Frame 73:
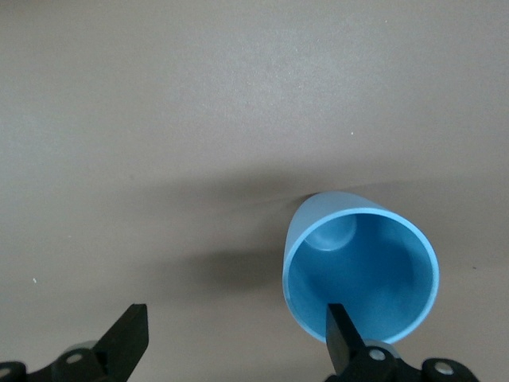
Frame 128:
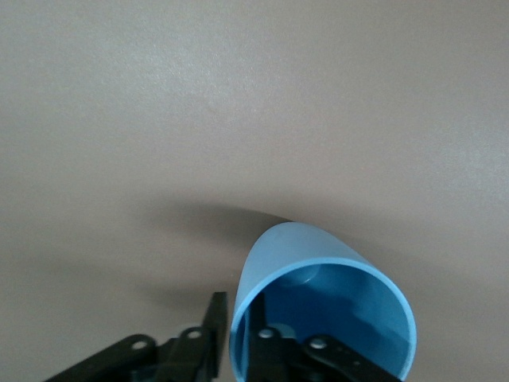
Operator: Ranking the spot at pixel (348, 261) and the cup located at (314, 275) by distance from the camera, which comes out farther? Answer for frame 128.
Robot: The cup located at (314, 275).
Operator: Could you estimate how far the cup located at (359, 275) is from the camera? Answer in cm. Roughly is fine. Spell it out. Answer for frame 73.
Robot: Twenty-three centimetres.
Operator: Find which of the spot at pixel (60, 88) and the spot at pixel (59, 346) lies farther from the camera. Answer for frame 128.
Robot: The spot at pixel (59, 346).
